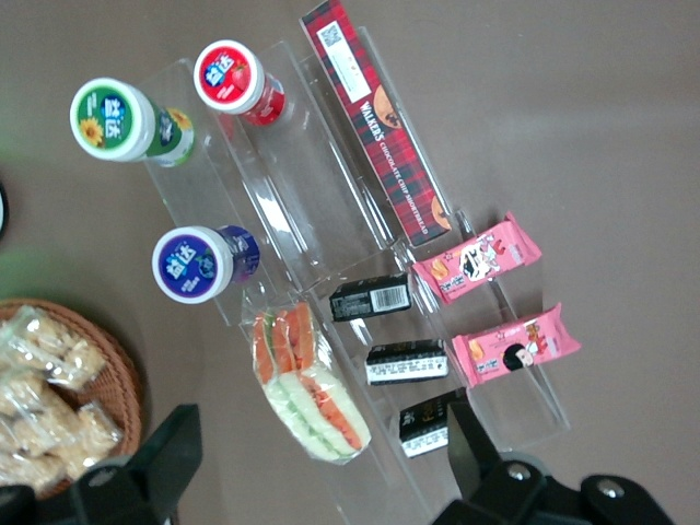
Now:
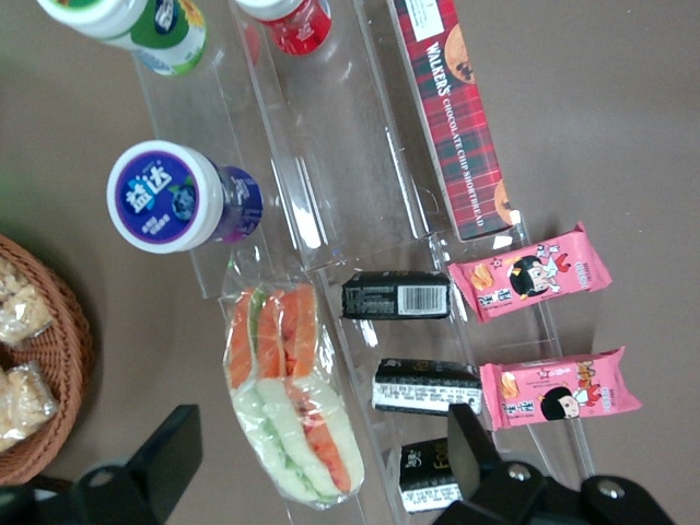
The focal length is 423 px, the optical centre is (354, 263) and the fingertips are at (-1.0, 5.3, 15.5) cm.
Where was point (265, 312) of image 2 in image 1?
[275, 329]
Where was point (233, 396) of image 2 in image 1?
[265, 389]
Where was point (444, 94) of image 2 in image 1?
[380, 139]
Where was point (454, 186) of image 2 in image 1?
[400, 207]
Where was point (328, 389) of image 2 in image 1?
[326, 374]
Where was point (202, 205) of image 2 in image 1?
[220, 266]
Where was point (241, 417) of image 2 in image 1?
[272, 402]
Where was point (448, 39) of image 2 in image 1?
[375, 98]
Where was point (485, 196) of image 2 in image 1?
[425, 210]
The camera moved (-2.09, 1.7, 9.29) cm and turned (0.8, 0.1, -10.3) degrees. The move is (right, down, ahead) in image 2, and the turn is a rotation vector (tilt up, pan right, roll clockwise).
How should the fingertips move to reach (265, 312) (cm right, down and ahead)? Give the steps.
Same point in image 1: (275, 329)
Lens distortion: small
Without the rotation = (275, 329) rotated by (-0.8, -0.1, 10.3) degrees = (263, 320)
Shift in y = 320 - 312 = 8 px, too small to triangulate
Depth by eye ≈ 23.3 cm
Right of the camera = (x - centre x) × depth / focal length = (265 - 354) × 23.3 / 423 = -4.9 cm
Down from the camera = (y - centre y) × depth / focal length = (312 - 263) × 23.3 / 423 = 2.7 cm
Offset = (right, down, depth) - fingertips = (-4.9, 2.7, 23.3) - (-1.0, 5.3, 15.5) = (-3.9, -2.6, 7.8) cm
Is that point where the fingertips would close? no
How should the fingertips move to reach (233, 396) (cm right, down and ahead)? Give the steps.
Same point in image 1: (265, 389)
Lens distortion: small
Without the rotation = (265, 389) rotated by (-0.8, -0.1, 10.3) degrees = (242, 377)
Shift in y = 377 - 396 = -19 px
Pixels from centre = 377 - 263 = 114 px
Depth = (focal length × move down - pixels from centre × move ahead) / shift = (423 × 1.7 - 114 × 9.29) / (-19) = (719.1 - 1059.06) / (-19) = -339.96 / (-19) = 17.9 cm
Right of the camera = (x - centre x) × depth / focal length = (233 - 354) × 17.9 / 423 = -5.1 cm
Down from the camera = (y - centre y) × depth / focal length = (396 - 263) × 17.9 / 423 = 5.6 cm
Offset = (right, down, depth) - fingertips = (-5.1, 5.6, 17.9) - (-1.0, 5.3, 15.5) = (-4.1, 0.3, 2.4) cm
Is that point where the fingertips would close? no
